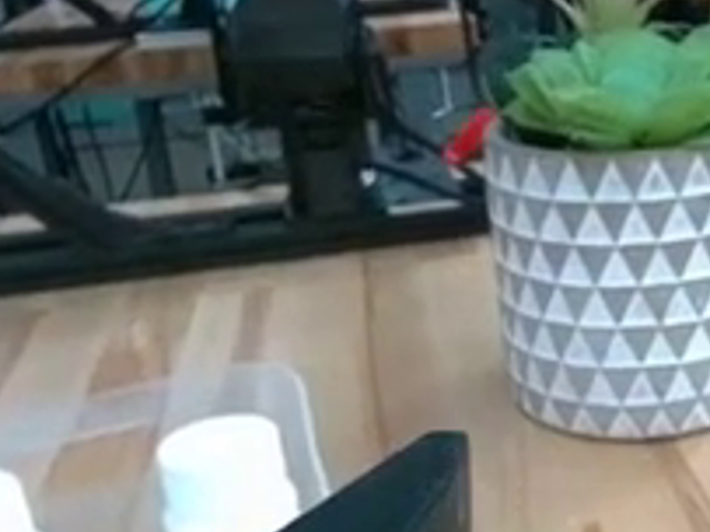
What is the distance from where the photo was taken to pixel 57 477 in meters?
0.525

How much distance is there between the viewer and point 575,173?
0.439m

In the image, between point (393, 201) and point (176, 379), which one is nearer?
point (176, 379)

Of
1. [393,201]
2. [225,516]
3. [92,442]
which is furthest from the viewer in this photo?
[393,201]

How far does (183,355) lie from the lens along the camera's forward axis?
634 millimetres

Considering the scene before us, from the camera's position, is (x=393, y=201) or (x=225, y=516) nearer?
(x=225, y=516)

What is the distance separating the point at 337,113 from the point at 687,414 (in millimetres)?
352

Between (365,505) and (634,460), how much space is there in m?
0.393

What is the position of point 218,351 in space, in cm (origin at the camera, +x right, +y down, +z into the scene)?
(-6.8, 4.6, 63.2)

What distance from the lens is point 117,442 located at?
551 millimetres

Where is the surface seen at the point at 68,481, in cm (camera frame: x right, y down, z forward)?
(-11.7, 9.2, 52.0)

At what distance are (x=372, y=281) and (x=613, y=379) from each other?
0.867 ft

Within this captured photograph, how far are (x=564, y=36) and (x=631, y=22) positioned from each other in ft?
0.124

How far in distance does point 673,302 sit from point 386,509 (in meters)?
0.380

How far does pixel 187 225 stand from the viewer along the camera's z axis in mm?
773

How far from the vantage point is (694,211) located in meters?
0.434

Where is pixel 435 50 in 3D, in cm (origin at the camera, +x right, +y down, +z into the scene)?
(10.6, -26.9, 144.8)

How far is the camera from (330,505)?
0.089m

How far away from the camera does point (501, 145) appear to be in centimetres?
46.7

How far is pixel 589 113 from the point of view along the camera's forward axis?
43.9 cm

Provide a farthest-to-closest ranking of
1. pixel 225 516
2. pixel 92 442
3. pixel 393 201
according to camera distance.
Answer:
pixel 393 201
pixel 92 442
pixel 225 516

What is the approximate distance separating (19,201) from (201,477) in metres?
0.461
